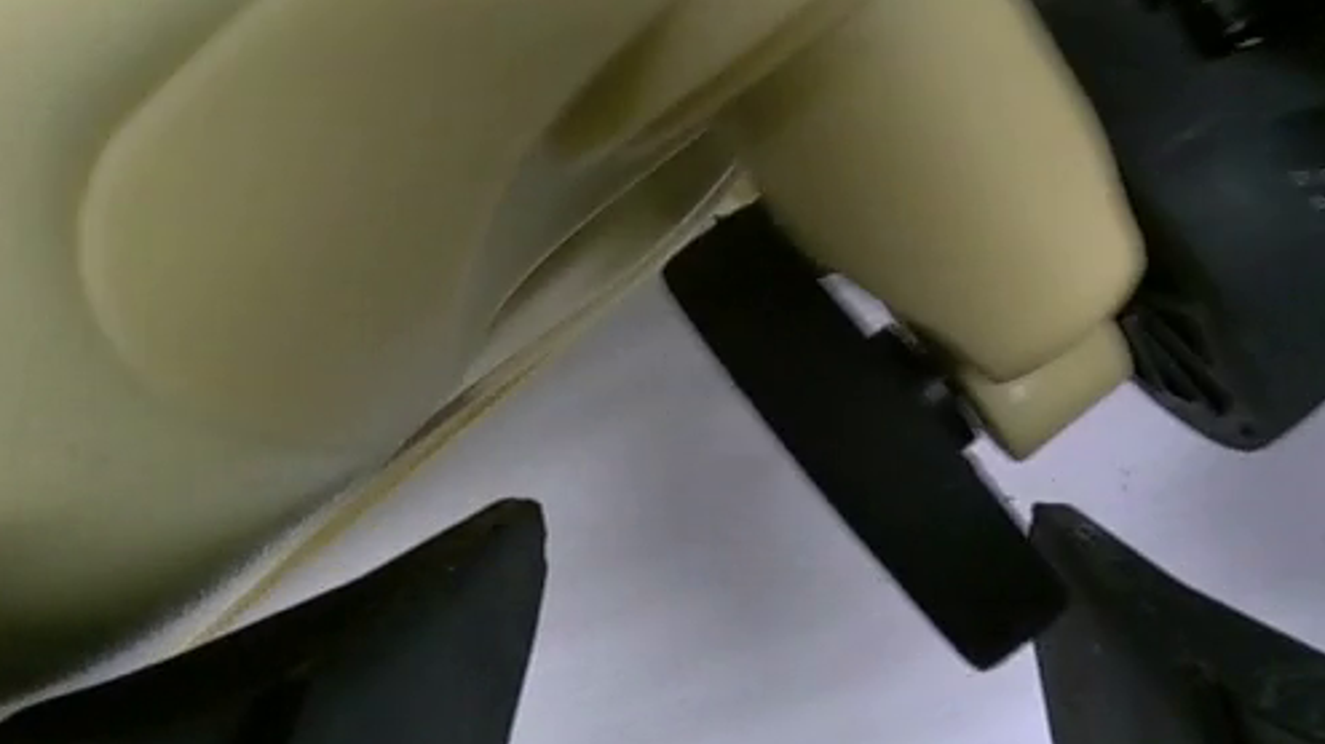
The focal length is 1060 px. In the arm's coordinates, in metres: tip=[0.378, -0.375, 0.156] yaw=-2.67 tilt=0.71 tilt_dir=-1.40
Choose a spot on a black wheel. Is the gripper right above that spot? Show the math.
Black wheel: at (865, 437)
Going straight down, the gripper lands at: (676, 363)
Error right in the image ≈ 0.000 m
Error up in the image ≈ 0.022 m (measured parallel to the ground, though from here the point appears below the landing spot)
Image right, in the arm's axes = (cos(yaw), sin(yaw)) = (cos(-2.67), sin(-2.67)) = (-0.891, -0.454)
Image up, in the arm's axes = (-sin(yaw), cos(yaw)) = (0.454, -0.891)
Move = error right * image right + error up * image up = 0.000 * (-0.891, -0.454) + 0.022 * (0.454, -0.891) = (0.010, -0.020) m
Target = tip + move = (0.378, -0.375) + (0.010, -0.020) = (0.388, -0.395) m
Length of the move = sqrt(0.010^2 + (-0.020)^2) = 0.022 m
Lined up (within 0.02 m)? 0.022 >= 0.02, so no
